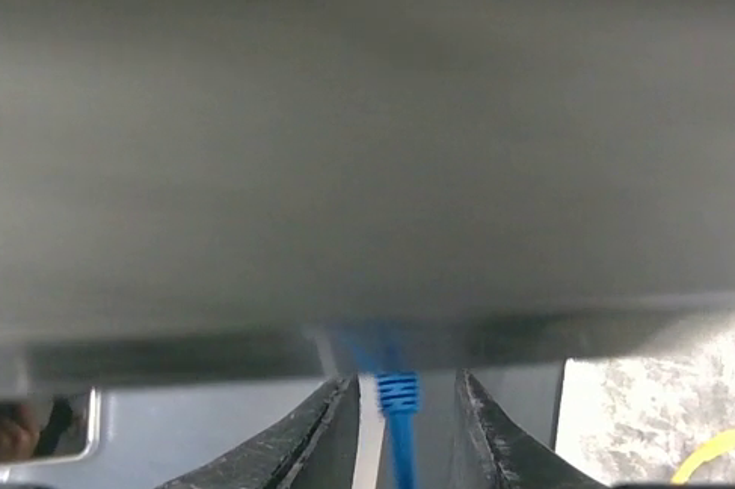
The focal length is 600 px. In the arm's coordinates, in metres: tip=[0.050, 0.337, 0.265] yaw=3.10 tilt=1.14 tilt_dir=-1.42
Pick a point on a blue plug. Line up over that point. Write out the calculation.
Blue plug: at (396, 390)
Going straight down, the gripper lands at: (421, 382)
Offset right in the picture: about -0.006 m
Offset up in the picture: about -0.002 m
Picture right, in the arm's axes = (cos(yaw), sin(yaw)) = (cos(3.10), sin(3.10)) = (-0.999, 0.042)
Picture up, in the arm's axes = (-sin(yaw), cos(yaw)) = (-0.042, -0.999)
Move = offset right * picture right + offset up * picture up = -0.006 * (-0.999, 0.042) + (-0.002) * (-0.042, -0.999) = (0.006, 0.002) m
Target = tip + move = (0.050, 0.337) + (0.006, 0.002) = (0.056, 0.339) m
Length of the move = sqrt(0.006^2 + 0.002^2) = 0.006 m
Lined up to begin with (within 0.02 m)? 0.006 < 0.02, so yes
